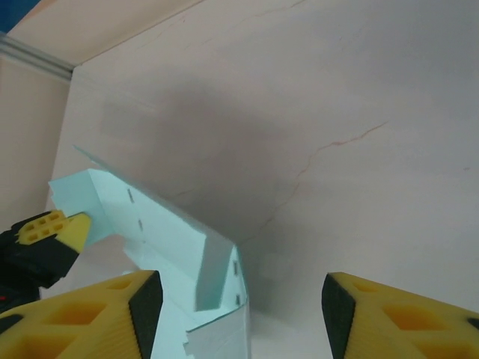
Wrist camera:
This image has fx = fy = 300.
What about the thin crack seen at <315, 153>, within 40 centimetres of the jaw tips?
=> yes
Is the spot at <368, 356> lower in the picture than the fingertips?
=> yes
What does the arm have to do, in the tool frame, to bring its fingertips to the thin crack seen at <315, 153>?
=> right by 7.0 centimetres, down by 3.1 centimetres, forward by 19.0 centimetres
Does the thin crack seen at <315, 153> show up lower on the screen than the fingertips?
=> no
